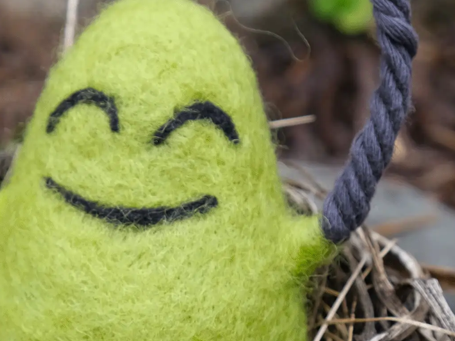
1. The smiling embroidered mouth at 134,211 length?
A. 29mm B. 50mm C. 87mm
A
2. Checking: how far is the smiling embroidered mouth at 134,211 from the felted green toy at 142,156 (mm)?
9mm
